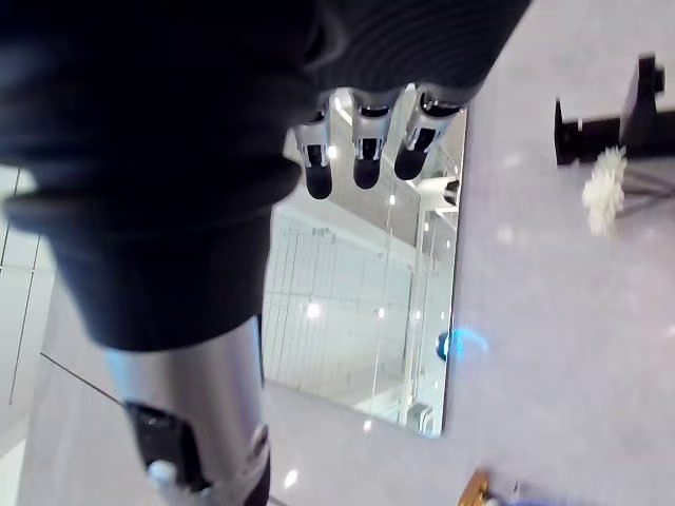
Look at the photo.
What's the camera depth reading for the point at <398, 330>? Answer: 54.4 cm
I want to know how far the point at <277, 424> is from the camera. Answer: 68.1 cm
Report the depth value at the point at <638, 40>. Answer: 39.7 cm
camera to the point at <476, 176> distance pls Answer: 50.3 cm
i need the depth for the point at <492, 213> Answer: 48.3 cm
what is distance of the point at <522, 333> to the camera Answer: 43.8 cm
